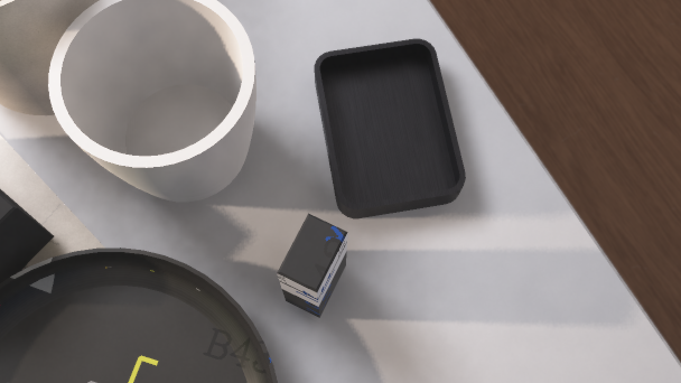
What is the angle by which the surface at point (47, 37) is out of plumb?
roughly 0 deg
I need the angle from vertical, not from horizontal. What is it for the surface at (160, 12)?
roughly 4 deg
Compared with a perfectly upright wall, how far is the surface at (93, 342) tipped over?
roughly 90 deg
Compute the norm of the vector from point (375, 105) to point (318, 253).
roughly 10 centimeters
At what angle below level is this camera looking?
roughly 71 deg
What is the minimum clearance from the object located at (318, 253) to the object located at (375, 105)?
roughly 2 centimeters
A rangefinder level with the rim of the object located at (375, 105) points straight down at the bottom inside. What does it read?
roughly 1 centimeter
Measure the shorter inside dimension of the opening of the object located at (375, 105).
roughly 5 centimeters
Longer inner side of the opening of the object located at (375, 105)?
roughly 7 centimeters
